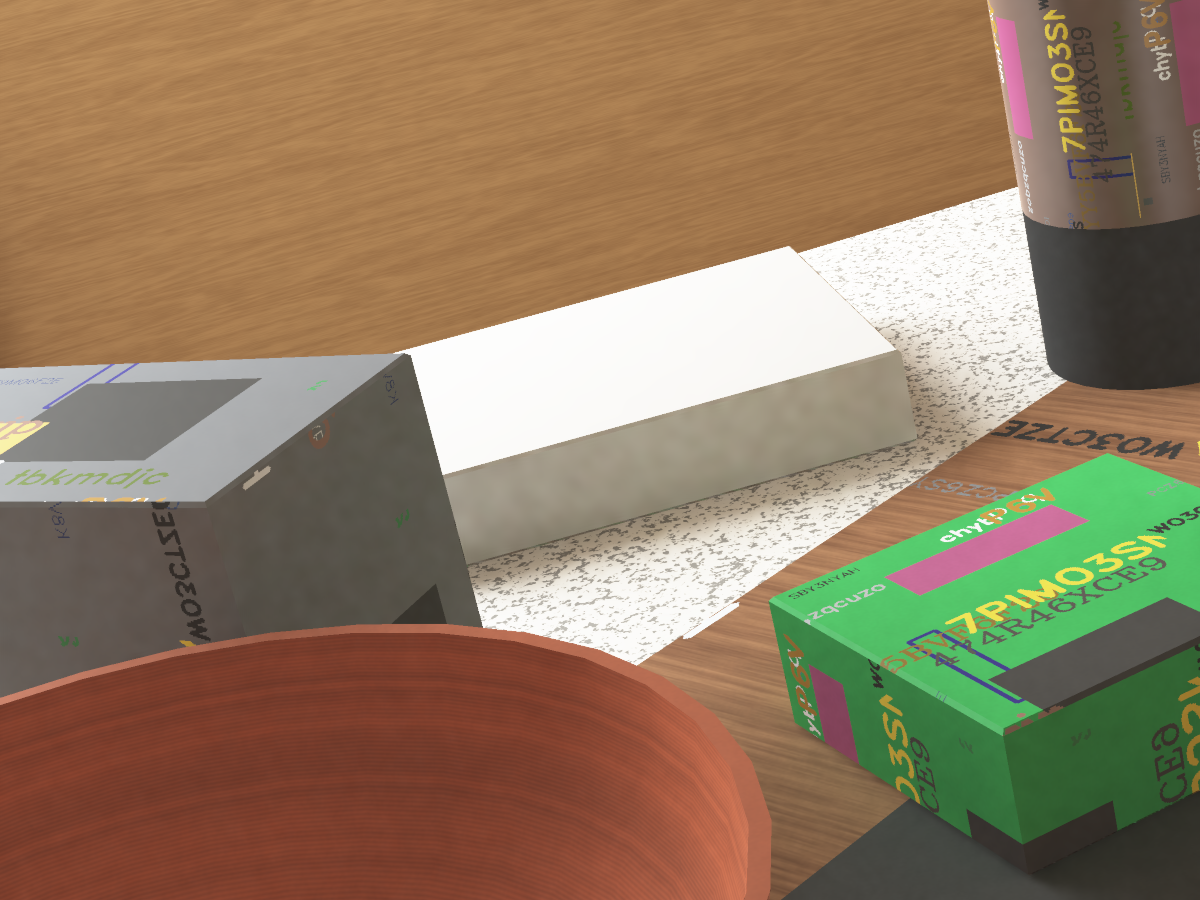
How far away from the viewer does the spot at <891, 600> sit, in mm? 432
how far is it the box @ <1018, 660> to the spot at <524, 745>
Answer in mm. 84
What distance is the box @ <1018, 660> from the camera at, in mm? 401
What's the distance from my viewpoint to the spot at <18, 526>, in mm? 437
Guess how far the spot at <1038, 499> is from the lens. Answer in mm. 458
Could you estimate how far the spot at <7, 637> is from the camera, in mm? 451
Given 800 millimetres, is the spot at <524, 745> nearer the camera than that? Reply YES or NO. YES
